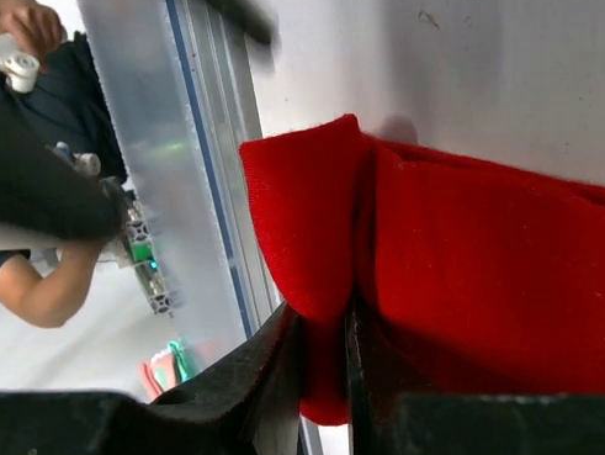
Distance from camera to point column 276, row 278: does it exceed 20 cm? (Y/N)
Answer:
N.
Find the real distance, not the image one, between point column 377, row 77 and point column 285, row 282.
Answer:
Approximately 5.7 cm.
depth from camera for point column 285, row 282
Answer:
Approximately 12.7 cm.
